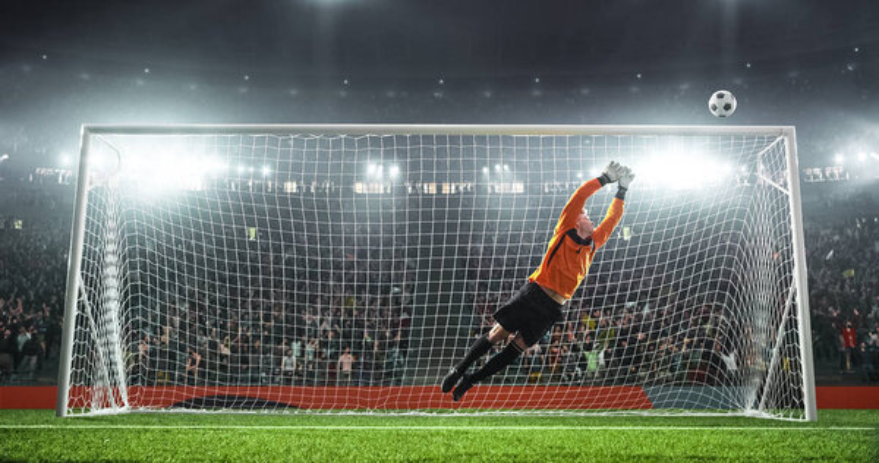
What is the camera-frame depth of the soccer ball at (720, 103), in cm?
597.3
